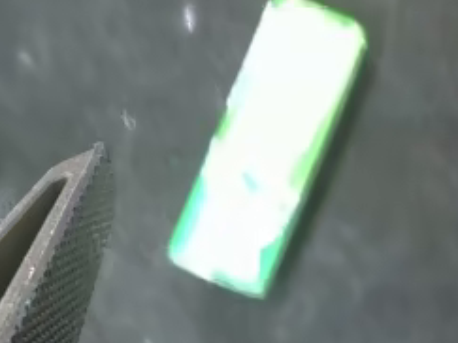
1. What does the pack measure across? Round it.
The physical width of the pack comes out to 3 cm.
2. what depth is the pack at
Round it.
The pack lies at roughly 17 cm from the camera.
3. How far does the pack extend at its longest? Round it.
End to end, the pack spans about 8 cm.
